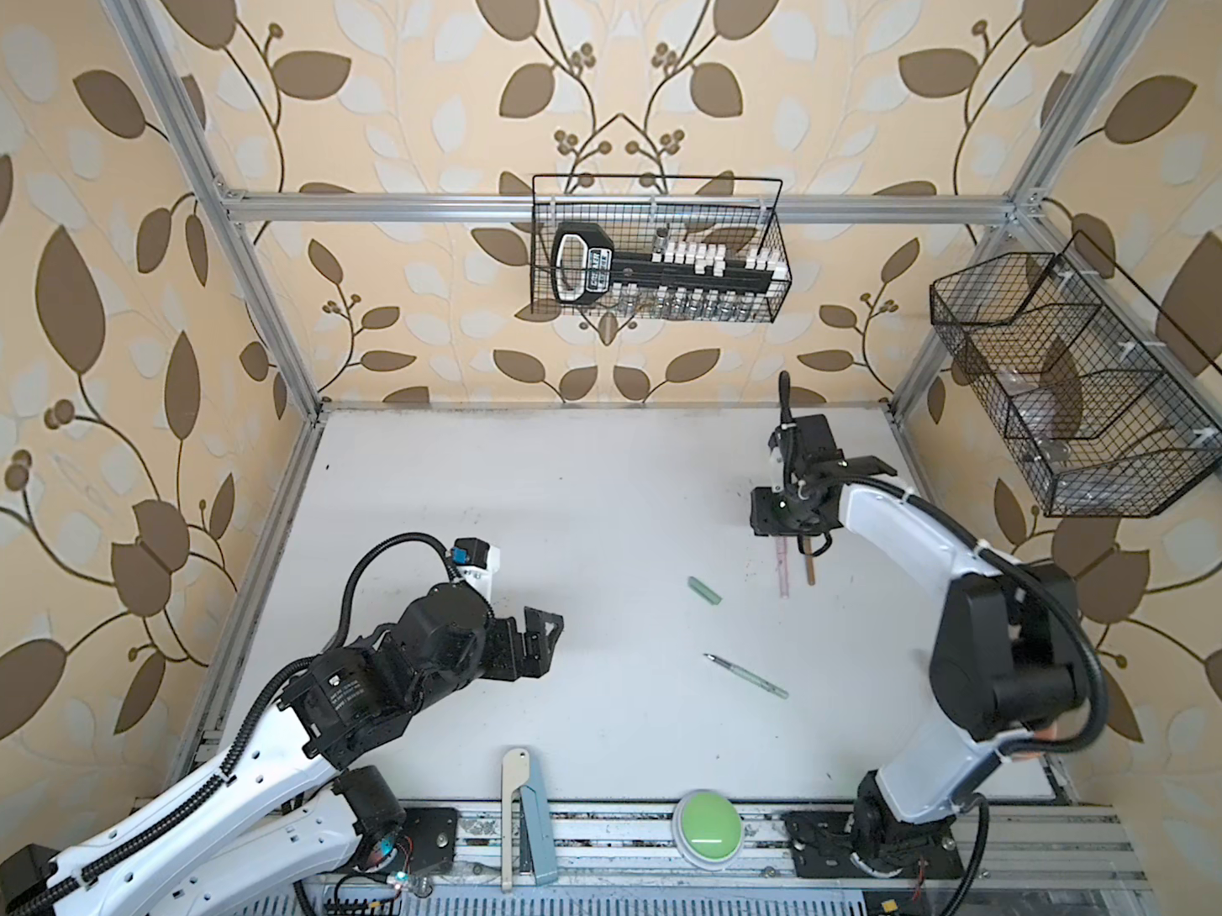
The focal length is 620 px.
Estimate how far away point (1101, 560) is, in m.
0.800
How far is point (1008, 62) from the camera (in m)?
0.797
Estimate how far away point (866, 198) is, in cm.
91.7
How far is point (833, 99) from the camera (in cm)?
83.3
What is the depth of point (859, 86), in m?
0.814
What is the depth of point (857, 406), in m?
1.234
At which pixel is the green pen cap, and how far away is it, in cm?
(693, 582), 97.2 cm
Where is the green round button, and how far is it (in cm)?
(709, 829), 74.7 cm
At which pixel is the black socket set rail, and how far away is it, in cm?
(587, 266), 84.7 cm
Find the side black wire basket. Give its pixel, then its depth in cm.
(1109, 413), 73.6 cm
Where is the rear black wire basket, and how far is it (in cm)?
(604, 249), 82.7 cm
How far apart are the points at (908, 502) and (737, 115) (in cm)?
58.2
